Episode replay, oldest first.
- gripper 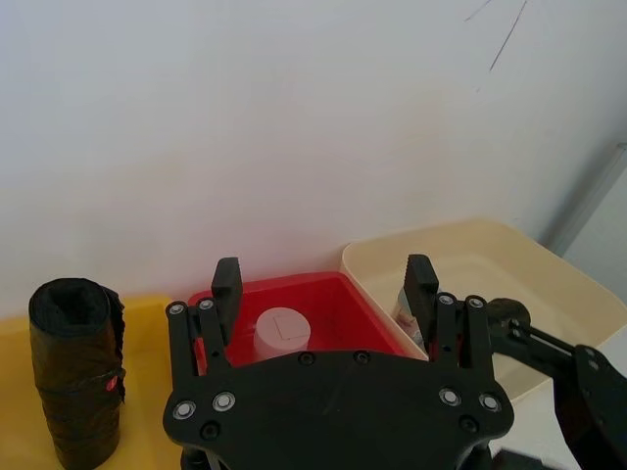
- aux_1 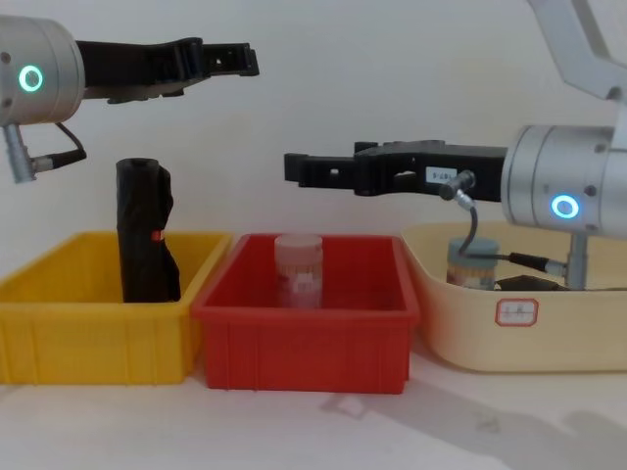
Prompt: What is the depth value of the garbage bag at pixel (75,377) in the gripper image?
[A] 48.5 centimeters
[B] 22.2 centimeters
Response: B

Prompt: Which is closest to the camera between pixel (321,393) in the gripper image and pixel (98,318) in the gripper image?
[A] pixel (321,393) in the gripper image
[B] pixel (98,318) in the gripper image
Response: A

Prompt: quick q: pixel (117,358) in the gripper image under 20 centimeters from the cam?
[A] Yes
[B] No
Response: B

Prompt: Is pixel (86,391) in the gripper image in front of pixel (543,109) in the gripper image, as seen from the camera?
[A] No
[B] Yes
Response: B

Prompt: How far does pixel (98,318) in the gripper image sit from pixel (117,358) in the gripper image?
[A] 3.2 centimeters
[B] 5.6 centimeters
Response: A

